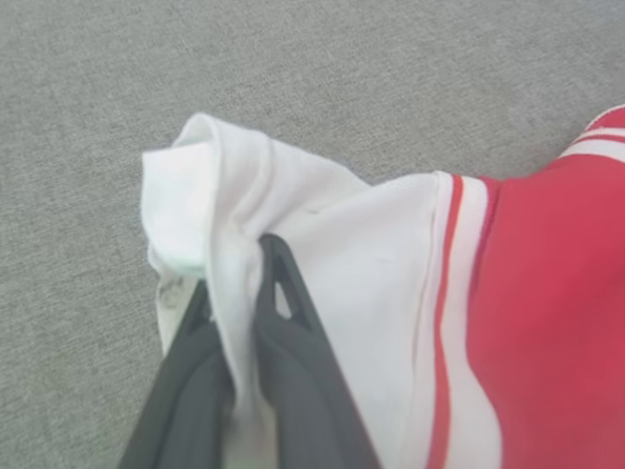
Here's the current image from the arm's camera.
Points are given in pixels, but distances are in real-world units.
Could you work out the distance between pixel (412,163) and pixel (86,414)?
about 15.3 centimetres

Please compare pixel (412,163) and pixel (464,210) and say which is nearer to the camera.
pixel (464,210)

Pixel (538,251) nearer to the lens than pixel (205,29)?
yep

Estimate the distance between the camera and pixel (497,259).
about 16.4 centimetres

